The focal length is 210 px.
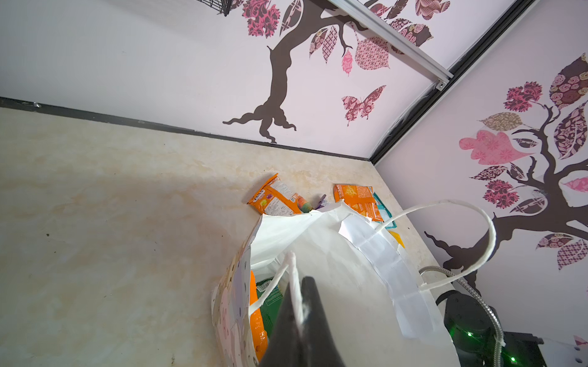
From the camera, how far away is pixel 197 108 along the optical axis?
0.561 metres

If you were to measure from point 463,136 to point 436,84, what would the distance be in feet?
0.724

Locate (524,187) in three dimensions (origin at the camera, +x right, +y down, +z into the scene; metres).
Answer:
(0.704, 0.011, 0.618)

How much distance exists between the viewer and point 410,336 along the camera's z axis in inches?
9.63

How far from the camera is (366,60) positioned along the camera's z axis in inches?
24.86

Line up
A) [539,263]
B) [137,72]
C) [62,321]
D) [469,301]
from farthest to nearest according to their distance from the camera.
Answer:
[539,263], [137,72], [469,301], [62,321]

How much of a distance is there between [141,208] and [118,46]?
30.5 centimetres

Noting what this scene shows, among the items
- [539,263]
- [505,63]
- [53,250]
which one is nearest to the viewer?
[53,250]

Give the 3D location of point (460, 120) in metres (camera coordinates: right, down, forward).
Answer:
(0.617, -0.220, 0.748)

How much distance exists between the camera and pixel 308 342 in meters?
0.063

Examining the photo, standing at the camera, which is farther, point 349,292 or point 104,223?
point 104,223

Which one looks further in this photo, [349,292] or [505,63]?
[505,63]

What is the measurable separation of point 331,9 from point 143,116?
52.7 centimetres

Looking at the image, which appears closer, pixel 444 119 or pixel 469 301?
pixel 469 301

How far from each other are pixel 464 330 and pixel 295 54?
0.637 metres

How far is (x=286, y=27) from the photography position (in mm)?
490

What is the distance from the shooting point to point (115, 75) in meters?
0.446

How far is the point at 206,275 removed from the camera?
38.7 centimetres

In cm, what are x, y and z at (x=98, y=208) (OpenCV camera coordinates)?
(-33.8, 3.9, 37.1)

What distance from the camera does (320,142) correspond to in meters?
0.839

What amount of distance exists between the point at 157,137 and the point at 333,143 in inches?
24.40

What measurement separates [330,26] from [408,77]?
1.274ft

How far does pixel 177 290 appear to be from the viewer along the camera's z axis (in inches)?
14.03
